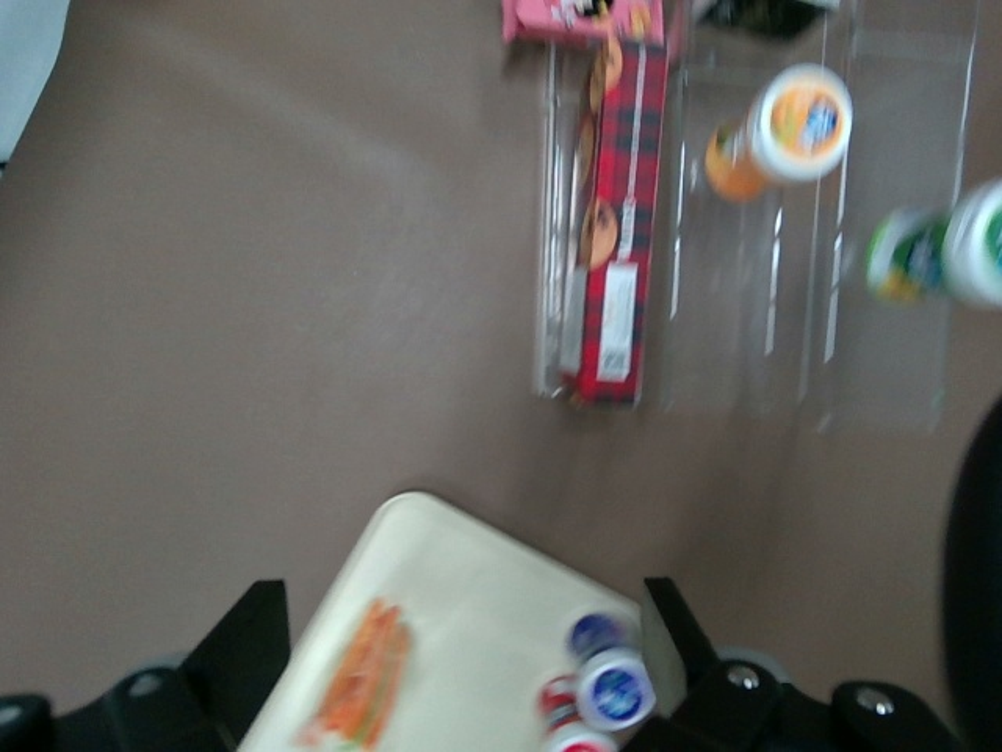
Q: Does the width of the biscuit box seen at (623, 97) exceed 0.1 metres? Answer yes or no.
A: no
Q: From where this photo was taken, how far away is the biscuit box seen at (623, 97) (m)?
A: ~0.383 metres
